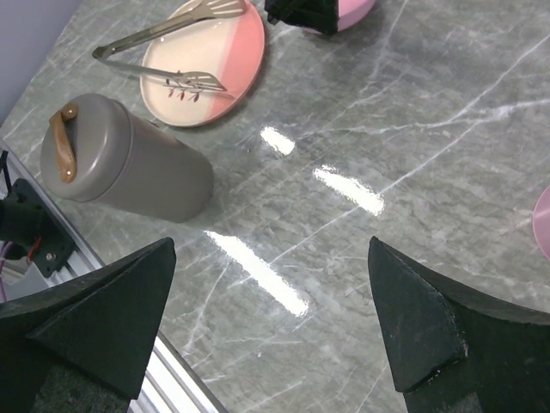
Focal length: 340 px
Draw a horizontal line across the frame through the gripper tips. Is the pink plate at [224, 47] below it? No
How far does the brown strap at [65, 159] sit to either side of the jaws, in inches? 7.6 inches to the left
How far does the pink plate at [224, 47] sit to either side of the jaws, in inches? 3.1 inches to the left
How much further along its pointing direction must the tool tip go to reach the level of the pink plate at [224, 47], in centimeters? Approximately 39.3 centimeters
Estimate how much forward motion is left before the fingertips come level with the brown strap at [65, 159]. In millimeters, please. Approximately 145 millimeters
